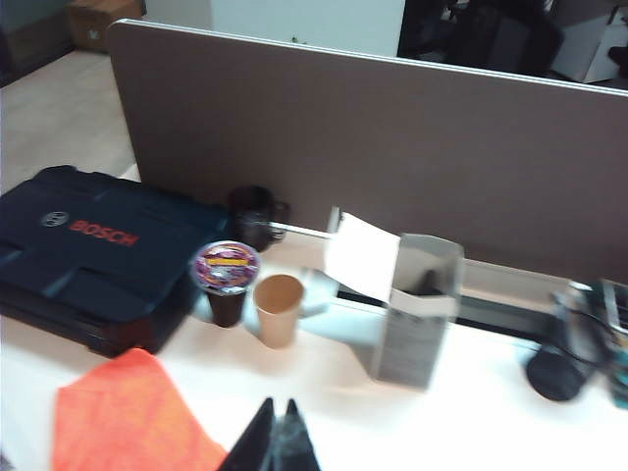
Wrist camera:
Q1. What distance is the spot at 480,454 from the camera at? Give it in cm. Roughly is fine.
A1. 55 centimetres.

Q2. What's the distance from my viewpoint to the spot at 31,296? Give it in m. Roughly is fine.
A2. Its depth is about 0.61 metres.

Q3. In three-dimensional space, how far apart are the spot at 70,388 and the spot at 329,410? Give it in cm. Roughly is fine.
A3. My estimate is 34 centimetres.

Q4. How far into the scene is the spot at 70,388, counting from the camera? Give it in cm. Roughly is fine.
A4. 59 centimetres from the camera.

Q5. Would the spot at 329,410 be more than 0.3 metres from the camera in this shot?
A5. Yes.

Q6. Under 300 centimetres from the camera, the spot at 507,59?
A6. Yes.

